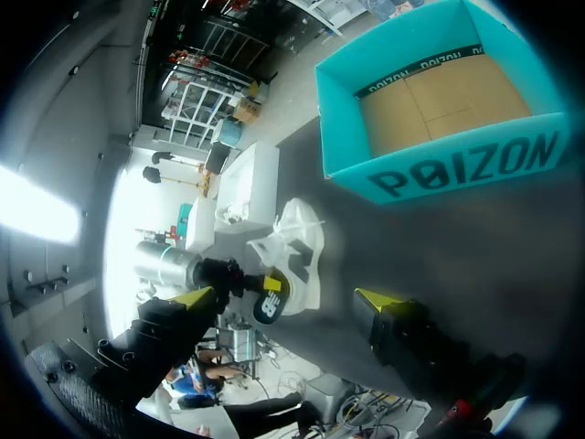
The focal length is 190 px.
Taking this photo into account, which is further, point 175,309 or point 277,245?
point 277,245

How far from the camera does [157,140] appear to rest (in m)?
3.894

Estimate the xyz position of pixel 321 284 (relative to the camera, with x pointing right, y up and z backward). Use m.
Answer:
(0.082, -0.151, -0.433)

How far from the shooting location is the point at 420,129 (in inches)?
10.61

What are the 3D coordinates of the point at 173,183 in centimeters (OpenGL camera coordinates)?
(-273.8, 90.0, -404.0)

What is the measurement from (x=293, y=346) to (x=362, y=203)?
423 millimetres

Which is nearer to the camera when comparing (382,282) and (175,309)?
(175,309)

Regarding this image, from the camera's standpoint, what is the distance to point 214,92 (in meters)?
3.225

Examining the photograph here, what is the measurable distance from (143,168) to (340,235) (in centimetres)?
507.1

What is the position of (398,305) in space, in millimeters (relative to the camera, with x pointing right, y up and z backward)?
(51, -39, -71)

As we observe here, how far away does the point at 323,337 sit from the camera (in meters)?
0.393

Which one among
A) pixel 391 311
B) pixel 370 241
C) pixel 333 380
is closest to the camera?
pixel 391 311

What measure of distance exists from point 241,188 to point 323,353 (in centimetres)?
72.9

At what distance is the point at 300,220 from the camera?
0.445 m

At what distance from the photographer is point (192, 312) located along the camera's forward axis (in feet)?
0.283

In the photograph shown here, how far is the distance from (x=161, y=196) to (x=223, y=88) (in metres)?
2.809

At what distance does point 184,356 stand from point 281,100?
2.986 meters

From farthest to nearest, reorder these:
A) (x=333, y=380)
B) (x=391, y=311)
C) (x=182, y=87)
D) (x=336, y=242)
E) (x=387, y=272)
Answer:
(x=182, y=87) → (x=333, y=380) → (x=336, y=242) → (x=387, y=272) → (x=391, y=311)

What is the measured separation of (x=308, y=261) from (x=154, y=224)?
14.543 feet

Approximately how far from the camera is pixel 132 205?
3.420m

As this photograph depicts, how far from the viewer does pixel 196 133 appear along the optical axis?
4219mm

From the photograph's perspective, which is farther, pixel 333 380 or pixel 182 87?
pixel 182 87

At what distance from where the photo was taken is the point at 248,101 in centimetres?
289.1
